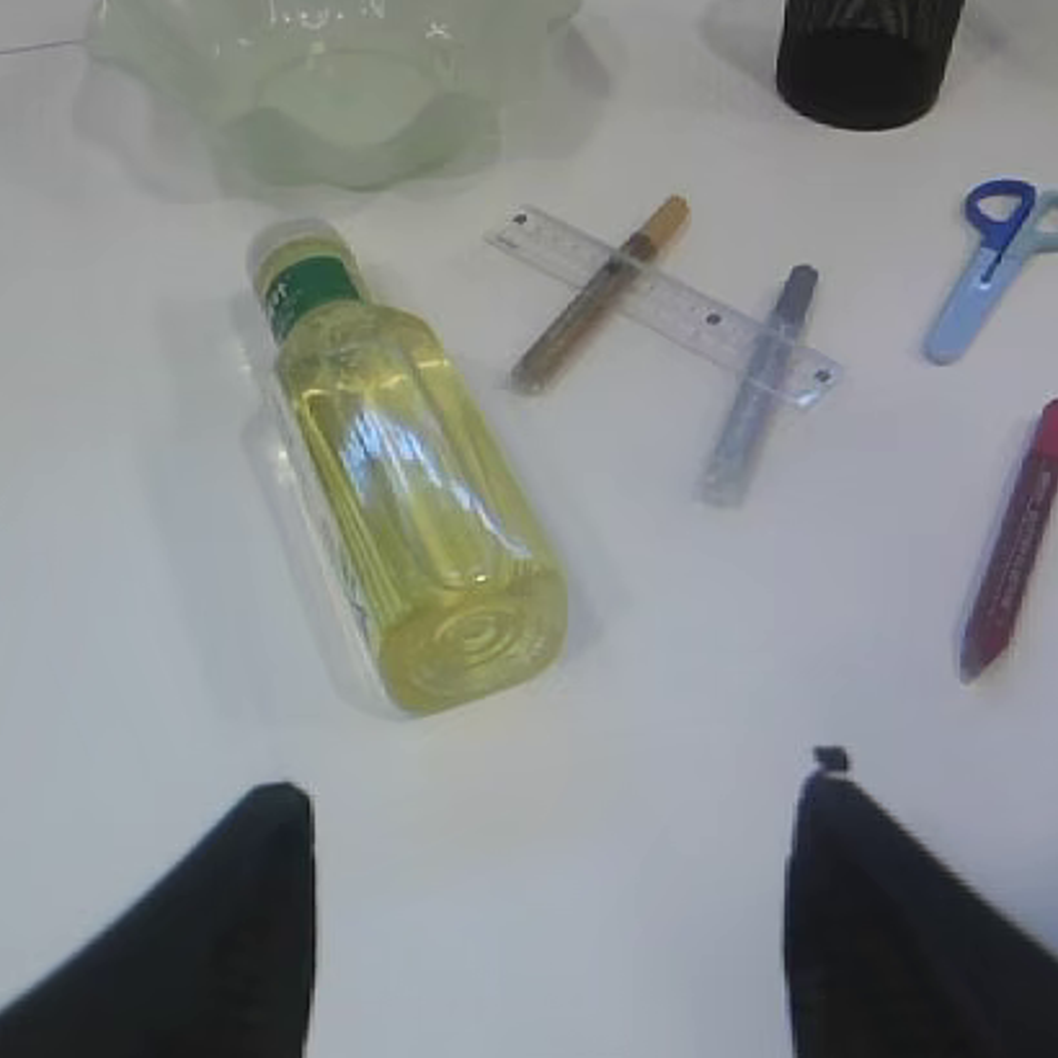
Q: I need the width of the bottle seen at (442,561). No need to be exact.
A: Maybe 2 in.
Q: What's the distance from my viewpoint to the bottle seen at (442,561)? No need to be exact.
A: Depth: 15 in.
